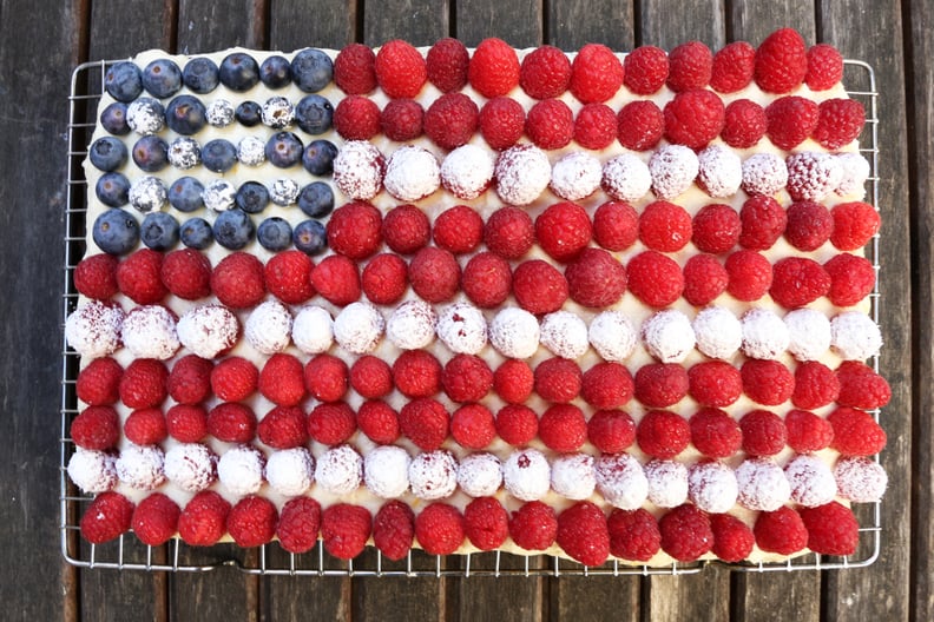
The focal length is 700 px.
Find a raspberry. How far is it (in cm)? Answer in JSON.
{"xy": [584, 533], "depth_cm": 28.7}
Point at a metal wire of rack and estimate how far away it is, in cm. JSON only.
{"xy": [372, 560], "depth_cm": 34.2}
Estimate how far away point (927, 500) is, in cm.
35.3
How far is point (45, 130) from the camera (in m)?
0.363
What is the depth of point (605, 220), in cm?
29.4
